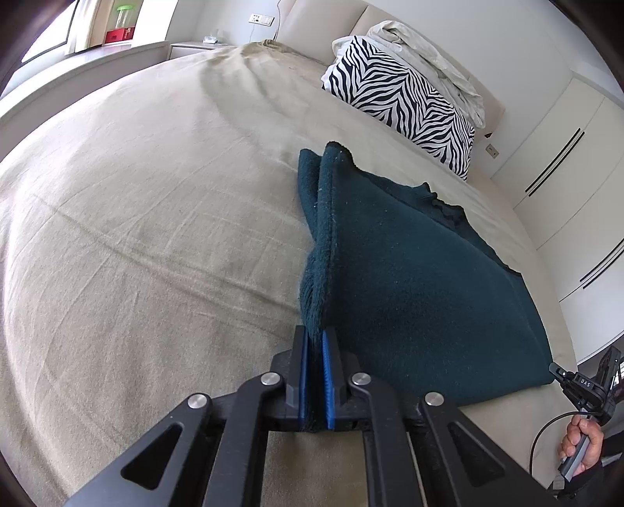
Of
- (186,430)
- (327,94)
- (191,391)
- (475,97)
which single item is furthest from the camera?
(475,97)

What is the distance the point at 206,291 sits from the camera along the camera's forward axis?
11.8 cm

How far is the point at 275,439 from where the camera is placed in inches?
3.71

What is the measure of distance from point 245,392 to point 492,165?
256.0 centimetres

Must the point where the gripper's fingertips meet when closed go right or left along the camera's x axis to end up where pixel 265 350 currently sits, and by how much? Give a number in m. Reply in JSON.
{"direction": "left", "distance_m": 0.023}

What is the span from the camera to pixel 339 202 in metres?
0.190

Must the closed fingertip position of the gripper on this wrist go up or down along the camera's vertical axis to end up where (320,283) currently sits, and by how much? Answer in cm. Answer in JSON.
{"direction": "up", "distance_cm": 2.6}

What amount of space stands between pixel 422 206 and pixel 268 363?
0.290m

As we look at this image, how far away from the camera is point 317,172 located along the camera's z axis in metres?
0.211

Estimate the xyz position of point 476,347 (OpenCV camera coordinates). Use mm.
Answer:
(162, 79, 184)

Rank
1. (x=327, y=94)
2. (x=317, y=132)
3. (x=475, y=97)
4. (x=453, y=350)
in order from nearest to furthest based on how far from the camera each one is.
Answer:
(x=453, y=350) < (x=317, y=132) < (x=327, y=94) < (x=475, y=97)

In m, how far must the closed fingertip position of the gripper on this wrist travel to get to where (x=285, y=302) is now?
0.022

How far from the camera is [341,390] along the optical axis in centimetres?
7.4

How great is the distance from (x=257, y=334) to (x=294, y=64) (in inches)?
41.63

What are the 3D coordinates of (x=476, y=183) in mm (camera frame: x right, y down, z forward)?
(689, -351, 777)

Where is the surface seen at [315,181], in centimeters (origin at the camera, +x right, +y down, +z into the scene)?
(0.3, -7.6, 20.3)

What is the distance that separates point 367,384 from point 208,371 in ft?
0.238

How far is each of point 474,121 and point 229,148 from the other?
104.5 cm

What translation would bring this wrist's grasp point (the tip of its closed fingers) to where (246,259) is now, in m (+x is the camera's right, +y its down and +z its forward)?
(-0.039, -0.040, 0.009)

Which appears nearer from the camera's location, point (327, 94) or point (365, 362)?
point (365, 362)

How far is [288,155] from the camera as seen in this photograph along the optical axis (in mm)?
232

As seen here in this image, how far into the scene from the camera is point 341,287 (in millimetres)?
150

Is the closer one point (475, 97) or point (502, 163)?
point (475, 97)

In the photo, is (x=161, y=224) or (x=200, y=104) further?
(x=200, y=104)

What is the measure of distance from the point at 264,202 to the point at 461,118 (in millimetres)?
907

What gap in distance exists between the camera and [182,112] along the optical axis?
20.0 cm

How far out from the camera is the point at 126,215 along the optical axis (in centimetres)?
11.4
